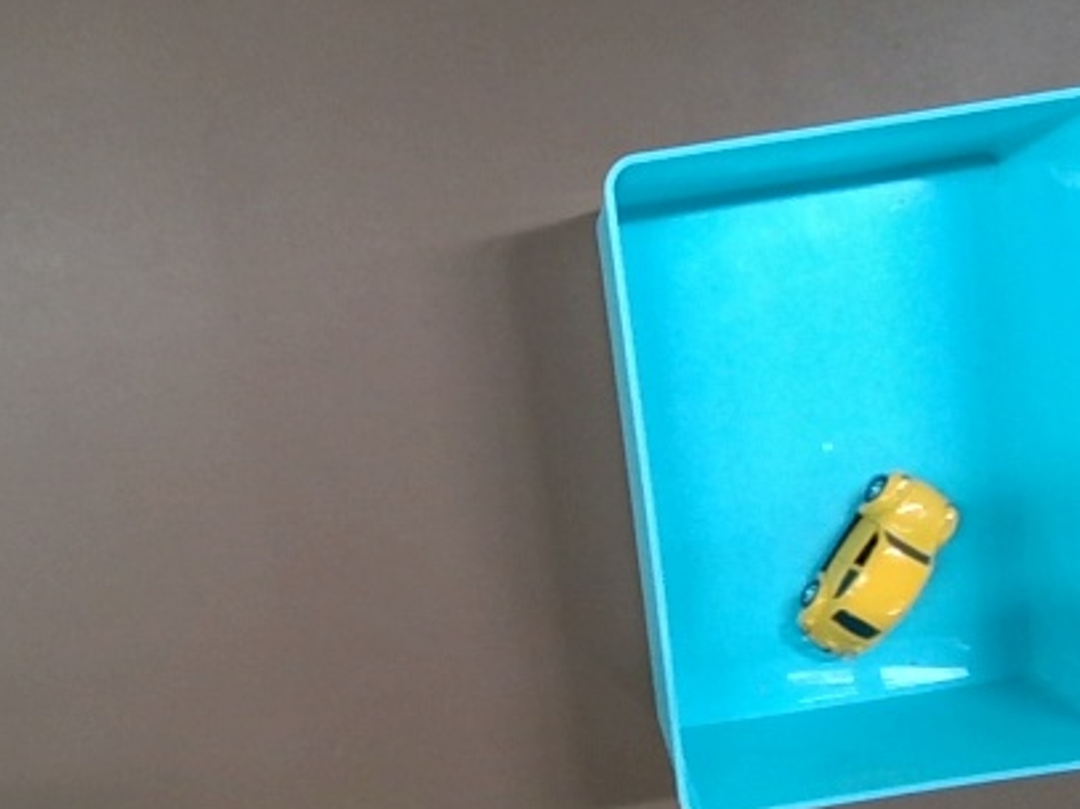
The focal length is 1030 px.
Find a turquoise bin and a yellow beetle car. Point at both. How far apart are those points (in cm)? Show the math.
Turquoise bin: at (855, 302), depth ≈ 56.9 cm
Yellow beetle car: at (871, 581), depth ≈ 55.8 cm
Gap in the image plane ≈ 15.4 cm
Depth gap = 56.9 - 55.8 = 1.1 cm
Total distance = √(gap in the image plane² + depth gap²) = √(15.4² + 1.1²) = 15.4 cm
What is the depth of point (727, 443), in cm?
58.1
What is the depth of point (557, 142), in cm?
55.3
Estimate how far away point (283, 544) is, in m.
0.59
